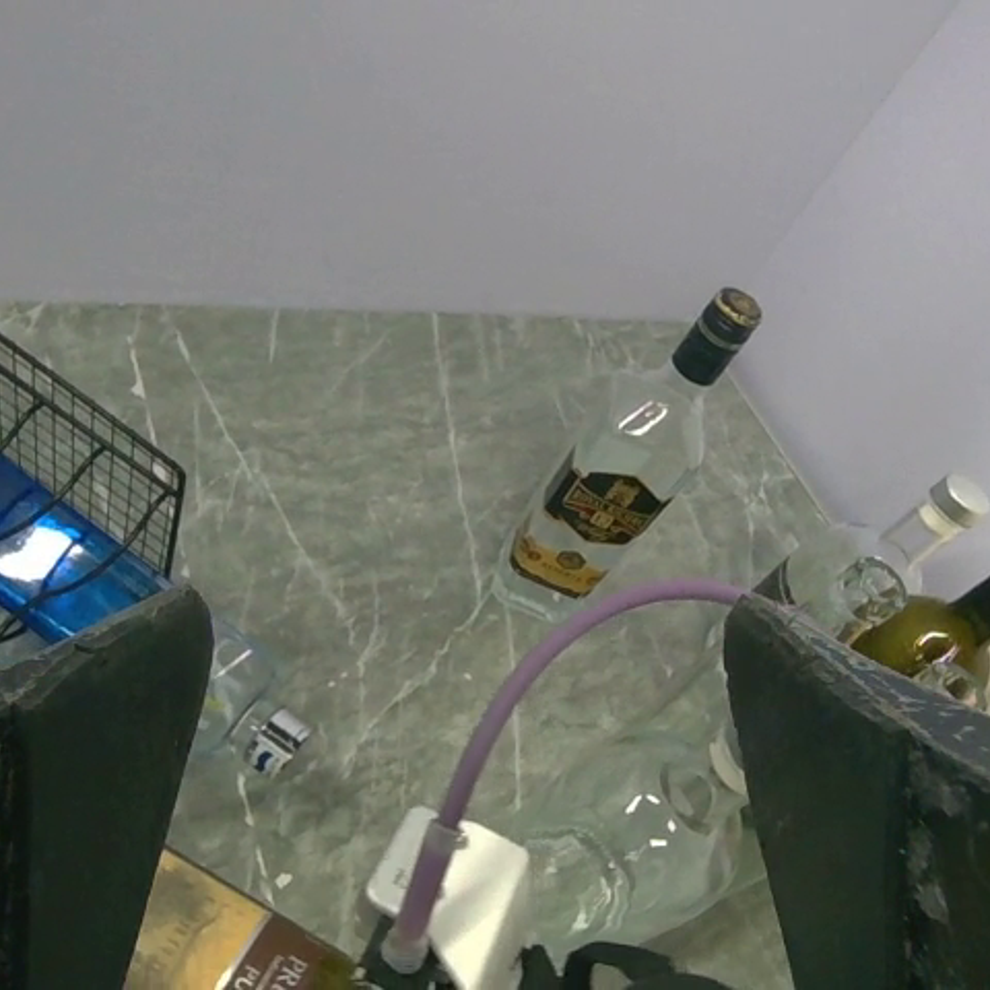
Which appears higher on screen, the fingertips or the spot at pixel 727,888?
The fingertips.
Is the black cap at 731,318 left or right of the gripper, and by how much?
126mm right.
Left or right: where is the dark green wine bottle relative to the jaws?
Right.
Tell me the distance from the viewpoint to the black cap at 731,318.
About 473mm.
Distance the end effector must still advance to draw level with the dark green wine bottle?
About 171mm.
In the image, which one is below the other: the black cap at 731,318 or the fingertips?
The fingertips.
